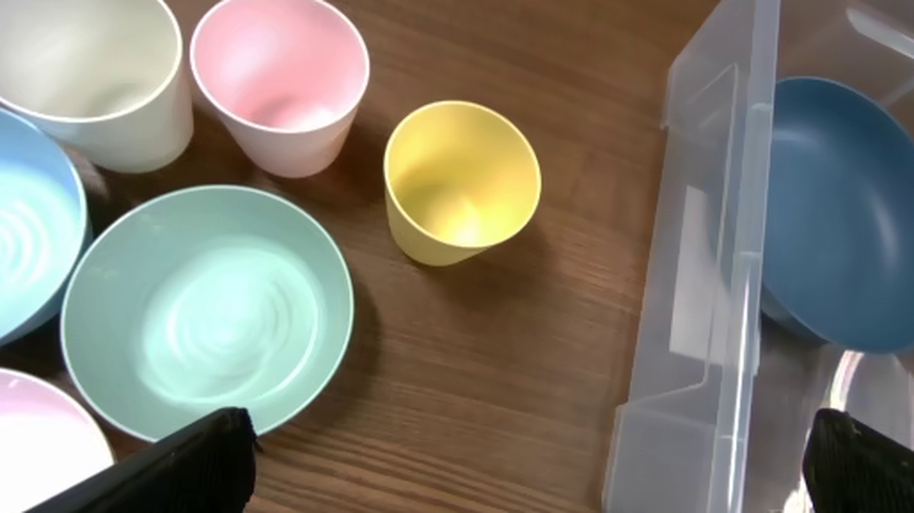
Is the cream cup at (80,57) found on the right side of the jaws from the camera's view?
[A] Yes [B] No
[B] No
Must the end effector translate rightward to align with the light blue bowl at (0,224)?
[A] Yes [B] No
[B] No
gripper to the pale pink bowl at (16,444) move?? left right up down fwd back
[A] right 0.233 metres; down 0.127 metres; forward 0.118 metres [B] left 0.233 metres; up 0.127 metres; forward 0.118 metres [C] left 0.233 metres; down 0.127 metres; forward 0.118 metres [D] right 0.233 metres; up 0.127 metres; forward 0.118 metres
[C] left 0.233 metres; down 0.127 metres; forward 0.118 metres
How far in front of the tool tip does the yellow cup at (462,180) sit along the tool axis, ignoring sideways offset?
[A] 0.257 metres [B] 0.068 metres [C] 0.106 metres [D] 0.165 metres
[A] 0.257 metres
With respect to the gripper, is the yellow cup at (462,180) located on the left or on the right?
[A] right [B] left
[B] left
to point at the pink cup at (283,77) how must the gripper move in left right and up down
[A] right 0.142 metres; up 0.009 metres [B] left 0.142 metres; up 0.009 metres
[B] left 0.142 metres; up 0.009 metres
to reach the mint bowl at (204,313) do the jaws go right?
[A] No [B] Yes
[A] No
How far does the arm still need to advance before the fingertips are even with the light blue bowl at (0,224)?
[A] 0.095 metres [B] 0.182 metres
[B] 0.182 metres
